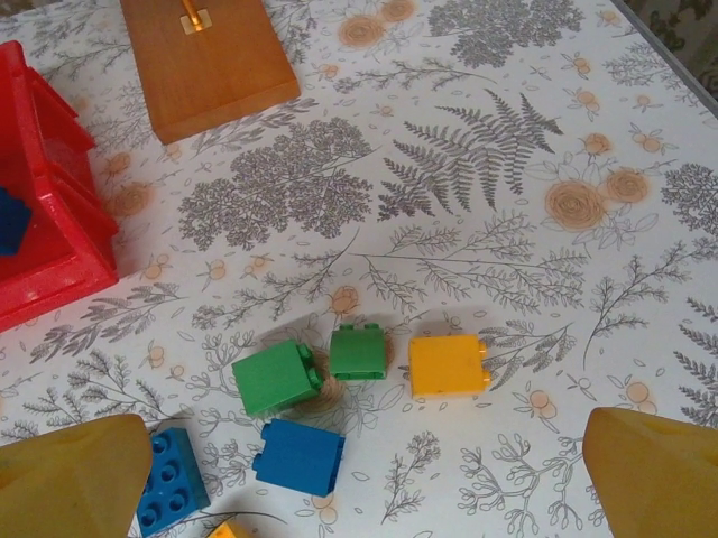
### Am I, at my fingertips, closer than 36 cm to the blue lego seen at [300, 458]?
yes

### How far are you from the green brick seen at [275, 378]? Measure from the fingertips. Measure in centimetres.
~16.2 cm

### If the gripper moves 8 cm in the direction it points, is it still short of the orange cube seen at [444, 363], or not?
yes

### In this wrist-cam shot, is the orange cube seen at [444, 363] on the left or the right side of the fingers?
right

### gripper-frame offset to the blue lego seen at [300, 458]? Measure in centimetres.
left: 3.3 cm; down: 11.5 cm; forward: 9.5 cm

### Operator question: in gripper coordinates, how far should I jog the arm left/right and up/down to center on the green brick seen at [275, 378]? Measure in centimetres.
left: 4.9 cm; down: 8.8 cm

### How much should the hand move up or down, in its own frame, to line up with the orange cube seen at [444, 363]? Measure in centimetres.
down: 7.8 cm

